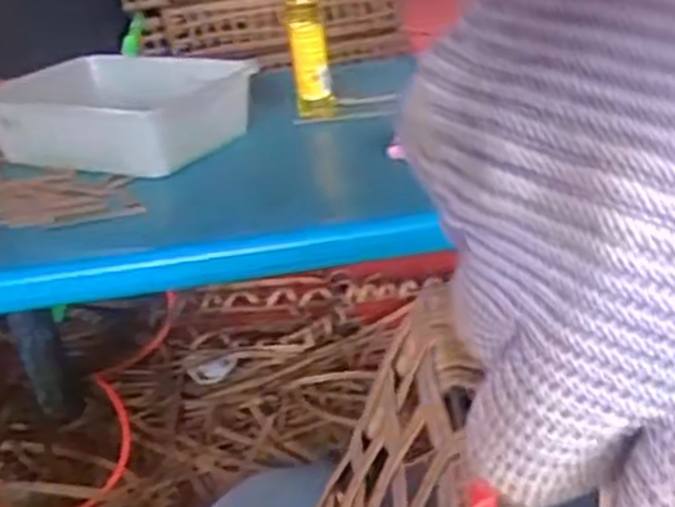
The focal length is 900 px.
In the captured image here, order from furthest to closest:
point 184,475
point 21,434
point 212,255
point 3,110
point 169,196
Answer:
point 21,434
point 184,475
point 3,110
point 169,196
point 212,255

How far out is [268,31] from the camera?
7.937 feet

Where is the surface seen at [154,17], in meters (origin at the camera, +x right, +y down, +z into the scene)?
(-0.450, -0.590, 2.342)

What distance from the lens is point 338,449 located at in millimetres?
1350

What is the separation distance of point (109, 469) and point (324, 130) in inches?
26.04

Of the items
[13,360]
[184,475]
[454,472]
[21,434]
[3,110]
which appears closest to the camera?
[454,472]

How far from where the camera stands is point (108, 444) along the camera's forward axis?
1.51m

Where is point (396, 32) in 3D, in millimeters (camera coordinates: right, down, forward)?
(174, -636, 2613)

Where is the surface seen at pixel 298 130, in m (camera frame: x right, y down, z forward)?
(-0.043, -0.142, 1.061)

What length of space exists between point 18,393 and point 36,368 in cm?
26.8

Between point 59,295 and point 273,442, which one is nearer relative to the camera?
point 59,295

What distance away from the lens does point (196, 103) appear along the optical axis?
103.7 cm

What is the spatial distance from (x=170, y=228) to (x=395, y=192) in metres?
0.23

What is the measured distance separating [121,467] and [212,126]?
55.7 cm

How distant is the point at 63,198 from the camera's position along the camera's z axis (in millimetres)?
956

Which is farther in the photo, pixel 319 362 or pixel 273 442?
pixel 319 362

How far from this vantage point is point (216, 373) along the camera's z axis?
155.0cm

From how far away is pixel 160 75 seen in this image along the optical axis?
1.14m

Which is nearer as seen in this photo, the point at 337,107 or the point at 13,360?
the point at 337,107

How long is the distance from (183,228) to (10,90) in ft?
1.03

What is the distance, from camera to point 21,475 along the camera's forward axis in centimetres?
141.8

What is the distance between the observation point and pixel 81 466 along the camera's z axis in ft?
4.67

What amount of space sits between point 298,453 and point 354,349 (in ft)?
0.96
